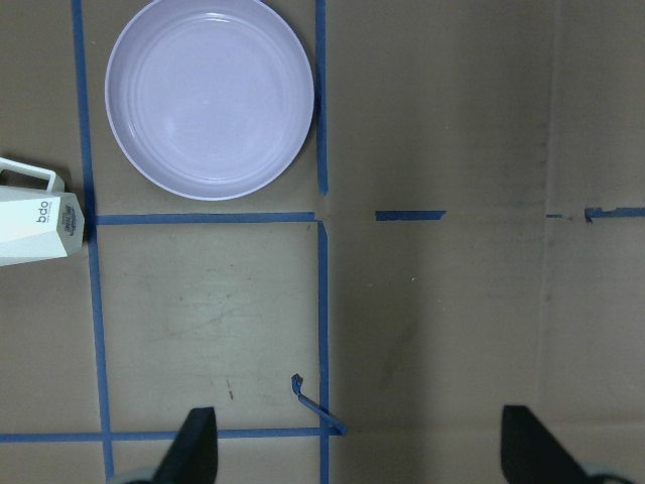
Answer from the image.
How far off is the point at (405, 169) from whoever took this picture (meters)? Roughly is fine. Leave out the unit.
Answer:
0.49
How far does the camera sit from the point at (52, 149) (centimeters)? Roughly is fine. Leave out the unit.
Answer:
47
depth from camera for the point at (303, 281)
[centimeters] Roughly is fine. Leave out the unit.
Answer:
50
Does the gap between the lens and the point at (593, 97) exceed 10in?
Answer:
yes
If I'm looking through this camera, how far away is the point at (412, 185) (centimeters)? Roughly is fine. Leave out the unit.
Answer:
49
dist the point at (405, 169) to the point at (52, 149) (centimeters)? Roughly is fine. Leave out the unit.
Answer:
36
